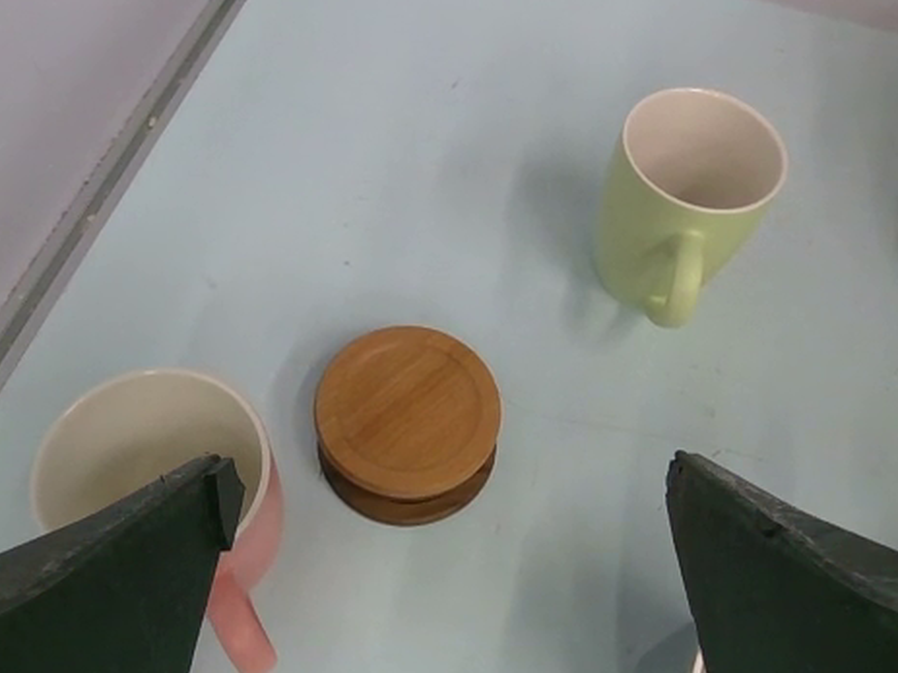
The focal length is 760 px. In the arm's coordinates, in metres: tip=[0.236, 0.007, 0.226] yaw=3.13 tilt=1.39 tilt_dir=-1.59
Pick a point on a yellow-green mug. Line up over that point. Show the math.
Yellow-green mug: at (701, 160)
Spot straight below the gripper: (421, 665)
Offset right in the picture ≈ 0.144 m
Offset up in the picture ≈ 0.247 m
Picture right, in the arm's axes = (cos(yaw), sin(yaw)) = (cos(3.13), sin(3.13)) = (-1.000, 0.012)
Picture up, in the arm's axes = (-sin(yaw), cos(yaw)) = (-0.012, -1.000)
Move = offset right × picture right + offset up × picture up = 0.144 × (-1.000, 0.012) + 0.247 × (-0.012, -1.000) = (-0.147, -0.245) m
New position = tip + move = (0.236, 0.007) + (-0.147, -0.245) = (0.089, -0.238) m
Length of the move = √((-0.147)² + (-0.245)²) = 0.286 m
Already lined up (within 0.02 m)? 0.286 ≥ 0.02, so no
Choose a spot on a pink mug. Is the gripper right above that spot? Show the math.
Pink mug: at (144, 421)
Spot straight below the gripper: (421, 665)
Offset right in the picture ≈ -0.113 m
Offset up in the picture ≈ 0.079 m
Picture right, in the arm's axes = (cos(yaw), sin(yaw)) = (cos(3.13), sin(3.13)) = (-1.000, 0.012)
Picture up, in the arm's axes = (-sin(yaw), cos(yaw)) = (-0.012, -1.000)
Move = offset right × picture right + offset up × picture up = -0.113 × (-1.000, 0.012) + 0.079 × (-0.012, -1.000) = (0.112, -0.080) m
New position = tip + move = (0.236, 0.007) + (0.112, -0.080) = (0.348, -0.073) m
Length of the move = √(0.112² + (-0.080)²) = 0.138 m
Lined up (within 0.02 m)? 0.138 ≥ 0.02, so no
